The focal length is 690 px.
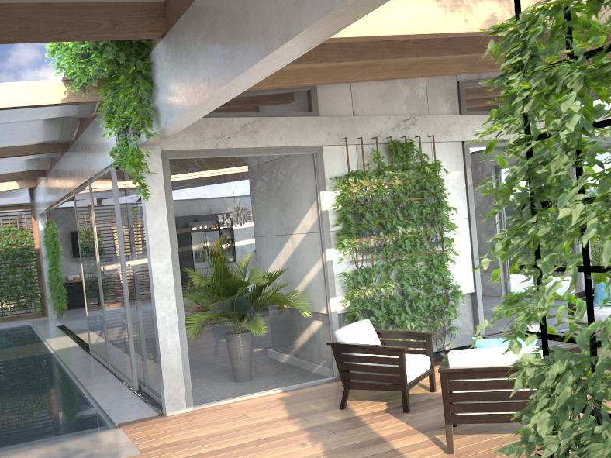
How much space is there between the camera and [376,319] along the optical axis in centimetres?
765

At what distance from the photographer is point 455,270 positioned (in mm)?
8492

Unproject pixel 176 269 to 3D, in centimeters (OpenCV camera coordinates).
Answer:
(-130, 41, 699)

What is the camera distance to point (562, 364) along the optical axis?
2.09m

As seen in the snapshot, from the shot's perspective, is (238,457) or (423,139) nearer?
(238,457)

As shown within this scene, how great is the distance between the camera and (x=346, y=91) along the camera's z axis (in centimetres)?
793

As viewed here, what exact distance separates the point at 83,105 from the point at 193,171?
246 centimetres

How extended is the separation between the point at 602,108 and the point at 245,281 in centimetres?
561

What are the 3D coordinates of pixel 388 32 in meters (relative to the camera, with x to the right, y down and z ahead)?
(0.66, -1.57, 5.50)

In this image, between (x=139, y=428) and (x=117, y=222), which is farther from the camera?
(x=117, y=222)

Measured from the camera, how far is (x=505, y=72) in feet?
7.22

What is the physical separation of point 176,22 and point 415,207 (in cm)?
373

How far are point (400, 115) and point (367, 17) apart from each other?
9.50 feet

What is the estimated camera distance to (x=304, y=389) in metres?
7.43

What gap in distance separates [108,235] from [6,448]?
10.2 ft

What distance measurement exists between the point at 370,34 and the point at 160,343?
3608mm

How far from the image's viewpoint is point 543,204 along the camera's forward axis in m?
2.18

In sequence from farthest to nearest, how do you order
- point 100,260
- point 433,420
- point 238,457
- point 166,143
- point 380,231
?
point 100,260 → point 380,231 → point 166,143 → point 433,420 → point 238,457

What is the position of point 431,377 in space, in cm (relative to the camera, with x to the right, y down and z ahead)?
(125, 148, 677)

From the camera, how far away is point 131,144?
21.4 feet

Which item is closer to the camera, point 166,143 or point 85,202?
point 166,143

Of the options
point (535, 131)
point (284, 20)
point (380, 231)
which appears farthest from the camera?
point (380, 231)

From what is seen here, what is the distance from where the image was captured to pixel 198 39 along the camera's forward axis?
487cm
